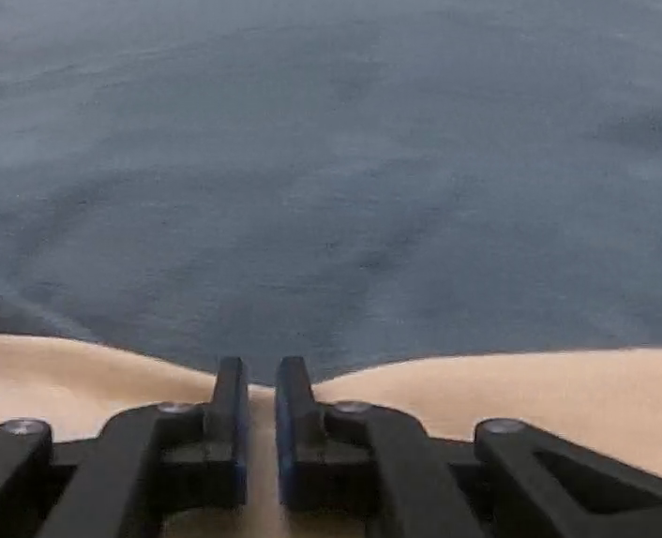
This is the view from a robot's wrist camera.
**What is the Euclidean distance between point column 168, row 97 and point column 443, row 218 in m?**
Approximately 0.123 metres.

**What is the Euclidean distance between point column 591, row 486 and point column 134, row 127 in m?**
Approximately 0.203 metres.

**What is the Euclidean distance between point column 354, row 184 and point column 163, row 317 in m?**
Approximately 0.074 metres.

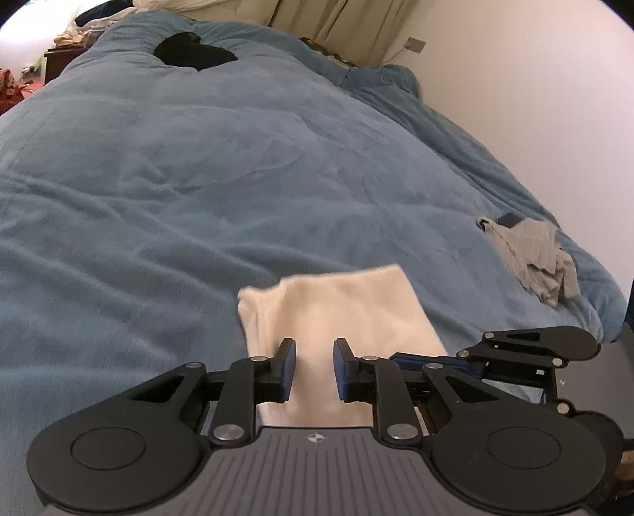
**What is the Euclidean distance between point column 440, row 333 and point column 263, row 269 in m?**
Approximately 0.165 metres.

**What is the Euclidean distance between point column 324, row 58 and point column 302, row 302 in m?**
Approximately 1.548 metres.

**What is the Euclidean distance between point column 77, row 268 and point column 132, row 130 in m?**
Approximately 0.263 metres.

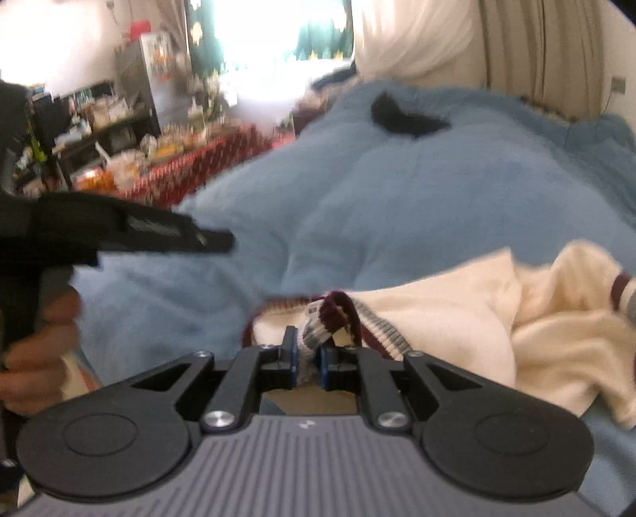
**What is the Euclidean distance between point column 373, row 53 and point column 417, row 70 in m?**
Approximately 0.300 metres.

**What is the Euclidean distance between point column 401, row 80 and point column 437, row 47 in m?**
Approximately 0.328 metres.

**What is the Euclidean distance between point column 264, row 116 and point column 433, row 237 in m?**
Approximately 2.291 metres.

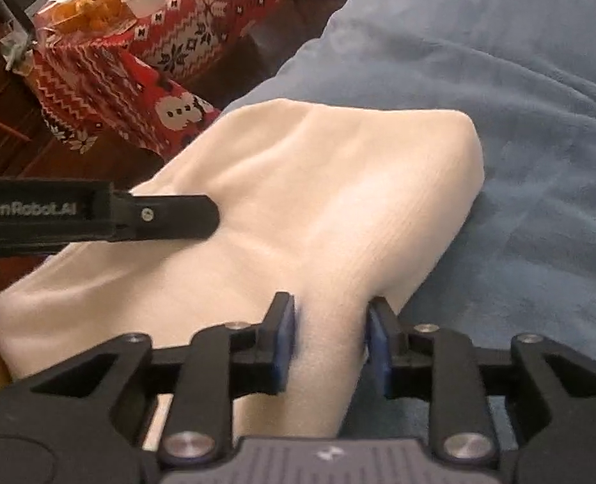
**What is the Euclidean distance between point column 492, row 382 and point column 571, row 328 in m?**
Approximately 0.088 metres.

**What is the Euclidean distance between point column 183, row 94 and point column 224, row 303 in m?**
Approximately 0.749 metres.

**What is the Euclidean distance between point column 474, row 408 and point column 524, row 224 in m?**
Approximately 0.139 metres.

